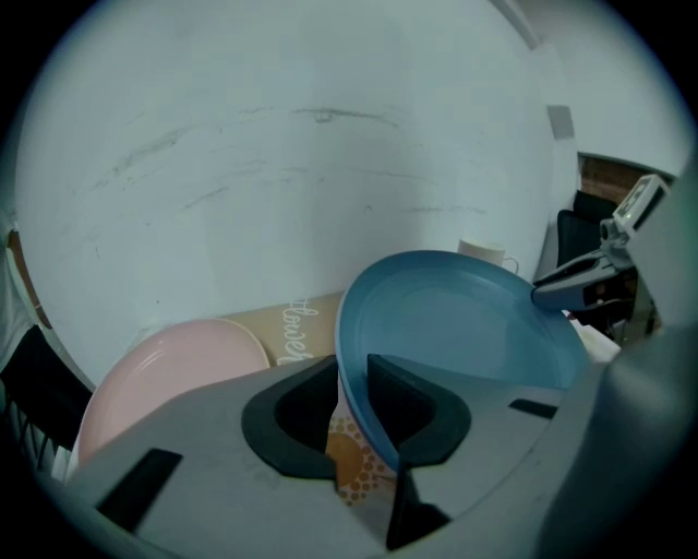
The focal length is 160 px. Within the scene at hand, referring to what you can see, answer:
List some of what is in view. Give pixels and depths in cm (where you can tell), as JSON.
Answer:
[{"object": "blue plate", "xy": [458, 318], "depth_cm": 15.4}, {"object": "pink plate", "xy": [164, 371]}]

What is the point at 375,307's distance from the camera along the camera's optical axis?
146mm

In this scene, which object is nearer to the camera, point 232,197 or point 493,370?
point 493,370

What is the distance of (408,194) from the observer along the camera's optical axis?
0.868ft

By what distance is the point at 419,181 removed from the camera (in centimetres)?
26.1

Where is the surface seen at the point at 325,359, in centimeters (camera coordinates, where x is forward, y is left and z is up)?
(9.6, 1.7, -5.2)

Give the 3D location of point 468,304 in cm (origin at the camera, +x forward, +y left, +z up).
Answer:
(16.4, -13.3, -3.0)

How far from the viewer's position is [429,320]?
150 mm

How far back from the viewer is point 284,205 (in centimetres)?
20.9

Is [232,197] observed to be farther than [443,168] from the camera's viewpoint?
No

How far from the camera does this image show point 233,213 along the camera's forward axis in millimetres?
189

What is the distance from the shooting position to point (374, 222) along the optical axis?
26.4 centimetres

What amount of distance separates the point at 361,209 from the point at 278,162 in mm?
139

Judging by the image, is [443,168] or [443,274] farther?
[443,168]

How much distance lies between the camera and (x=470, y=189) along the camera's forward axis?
0.308 meters

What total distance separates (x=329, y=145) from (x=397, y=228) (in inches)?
6.84

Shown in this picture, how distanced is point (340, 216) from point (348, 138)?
0.393 feet

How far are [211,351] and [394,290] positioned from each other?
0.787ft
